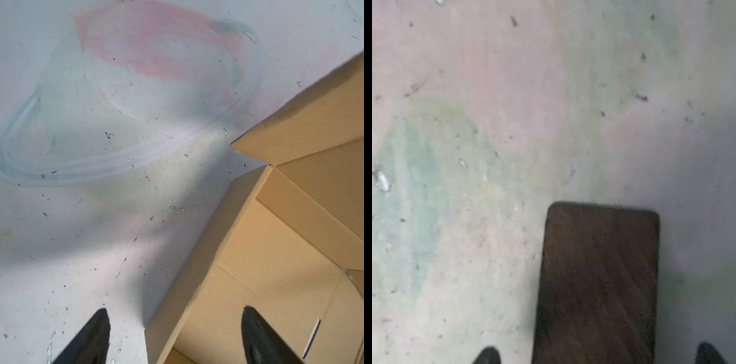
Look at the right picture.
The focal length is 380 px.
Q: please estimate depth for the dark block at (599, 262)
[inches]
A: 3.8
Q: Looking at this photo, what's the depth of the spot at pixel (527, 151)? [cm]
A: 10.3
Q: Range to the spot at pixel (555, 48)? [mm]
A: 95
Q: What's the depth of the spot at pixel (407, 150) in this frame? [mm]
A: 113
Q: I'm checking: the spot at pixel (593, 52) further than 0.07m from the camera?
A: yes
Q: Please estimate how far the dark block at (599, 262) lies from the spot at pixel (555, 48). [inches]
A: 2.0
